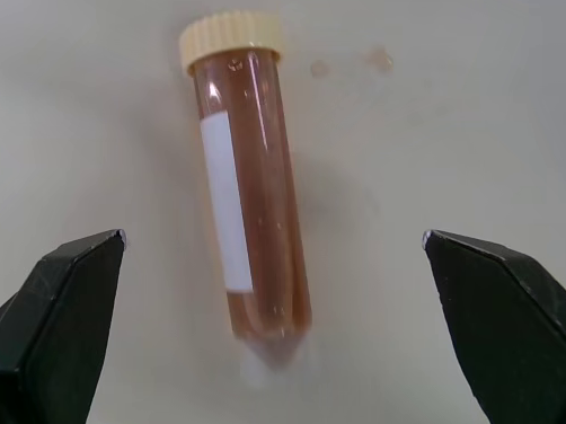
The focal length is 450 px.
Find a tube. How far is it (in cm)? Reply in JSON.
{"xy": [250, 188], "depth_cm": 14.0}
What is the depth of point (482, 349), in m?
0.081
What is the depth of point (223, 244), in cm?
14.7
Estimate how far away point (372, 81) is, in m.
0.160
